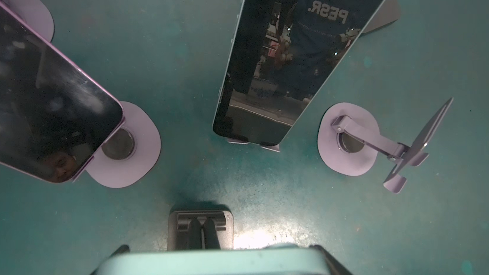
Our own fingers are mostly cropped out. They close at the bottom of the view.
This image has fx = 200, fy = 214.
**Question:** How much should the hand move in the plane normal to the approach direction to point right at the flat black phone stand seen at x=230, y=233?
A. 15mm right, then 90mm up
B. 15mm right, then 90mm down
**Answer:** B

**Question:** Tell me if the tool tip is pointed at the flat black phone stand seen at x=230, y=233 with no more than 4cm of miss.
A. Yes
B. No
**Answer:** B

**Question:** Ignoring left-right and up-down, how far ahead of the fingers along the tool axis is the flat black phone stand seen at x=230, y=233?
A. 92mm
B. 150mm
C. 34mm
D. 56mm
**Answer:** A

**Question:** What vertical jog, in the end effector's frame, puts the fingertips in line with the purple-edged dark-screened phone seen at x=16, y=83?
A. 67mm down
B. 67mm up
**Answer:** B

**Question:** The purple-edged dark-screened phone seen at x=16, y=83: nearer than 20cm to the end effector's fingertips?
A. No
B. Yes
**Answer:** B

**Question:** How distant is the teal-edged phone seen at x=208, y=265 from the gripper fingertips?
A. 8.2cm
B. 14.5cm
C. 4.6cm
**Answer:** C

